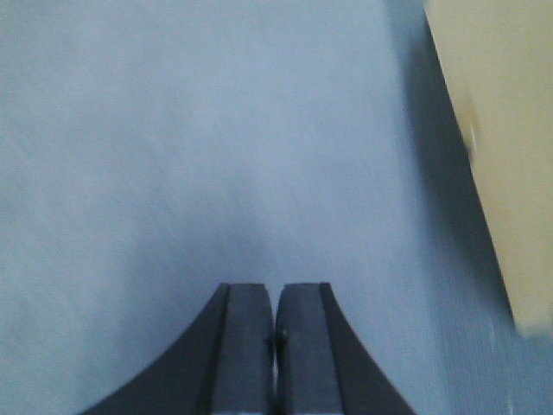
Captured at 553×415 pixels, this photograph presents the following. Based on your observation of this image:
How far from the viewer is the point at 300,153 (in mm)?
366

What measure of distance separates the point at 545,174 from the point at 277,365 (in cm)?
20.2

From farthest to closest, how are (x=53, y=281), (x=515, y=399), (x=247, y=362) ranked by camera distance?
(x=53, y=281) > (x=515, y=399) > (x=247, y=362)

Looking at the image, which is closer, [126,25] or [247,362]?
[247,362]

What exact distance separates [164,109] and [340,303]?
236 mm

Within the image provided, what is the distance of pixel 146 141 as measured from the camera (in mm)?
385

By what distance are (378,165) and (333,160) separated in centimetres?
3.8

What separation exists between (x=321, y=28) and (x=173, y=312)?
0.307 meters

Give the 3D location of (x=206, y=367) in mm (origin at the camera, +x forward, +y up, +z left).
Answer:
(79, -33, 11)

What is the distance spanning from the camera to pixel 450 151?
13.93 inches

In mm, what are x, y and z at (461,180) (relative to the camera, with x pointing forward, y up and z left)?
(342, 7, -156)

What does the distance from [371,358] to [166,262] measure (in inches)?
10.52

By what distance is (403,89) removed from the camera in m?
0.387

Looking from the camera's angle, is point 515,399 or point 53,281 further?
point 53,281

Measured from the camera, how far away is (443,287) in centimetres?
30.5

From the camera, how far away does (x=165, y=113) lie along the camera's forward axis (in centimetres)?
39.8

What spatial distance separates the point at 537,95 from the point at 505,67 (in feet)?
0.123

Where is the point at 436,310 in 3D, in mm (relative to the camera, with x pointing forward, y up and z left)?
(298, -85, -118)

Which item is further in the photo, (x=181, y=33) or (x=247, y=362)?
(x=181, y=33)

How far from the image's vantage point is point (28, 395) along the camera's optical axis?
29.4 cm

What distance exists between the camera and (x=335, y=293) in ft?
1.013

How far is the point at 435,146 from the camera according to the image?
1.172 ft

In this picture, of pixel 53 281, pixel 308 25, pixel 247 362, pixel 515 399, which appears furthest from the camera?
pixel 308 25
